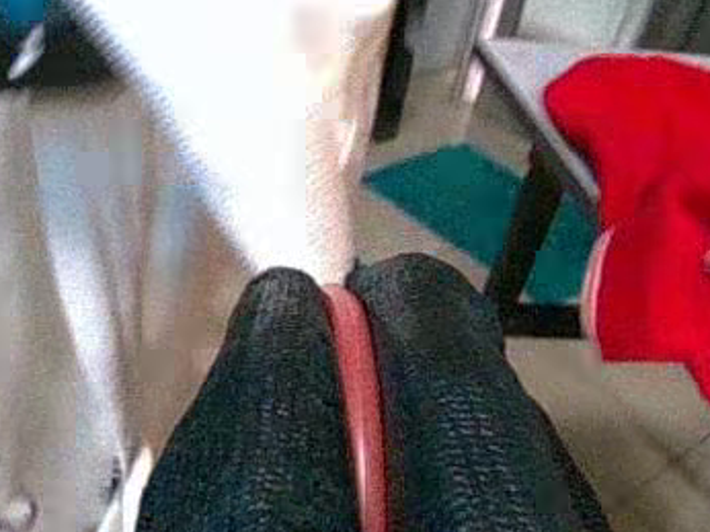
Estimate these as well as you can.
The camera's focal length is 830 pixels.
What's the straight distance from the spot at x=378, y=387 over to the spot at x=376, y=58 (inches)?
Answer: About 5.1 inches
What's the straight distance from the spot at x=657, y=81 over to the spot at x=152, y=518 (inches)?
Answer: About 23.0 inches
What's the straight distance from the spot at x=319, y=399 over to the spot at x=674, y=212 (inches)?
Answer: About 15.7 inches
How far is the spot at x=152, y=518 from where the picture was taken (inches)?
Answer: About 2.6 inches
